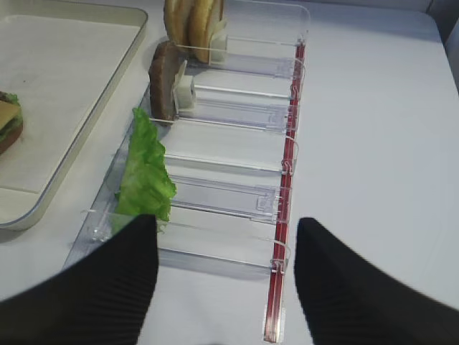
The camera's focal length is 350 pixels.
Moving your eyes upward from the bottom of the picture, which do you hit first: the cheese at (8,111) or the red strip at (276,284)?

the red strip

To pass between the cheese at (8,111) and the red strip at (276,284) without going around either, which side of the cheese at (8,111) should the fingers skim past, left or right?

right

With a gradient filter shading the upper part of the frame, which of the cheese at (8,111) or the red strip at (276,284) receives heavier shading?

the cheese

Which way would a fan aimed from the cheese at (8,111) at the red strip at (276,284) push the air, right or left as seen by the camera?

right

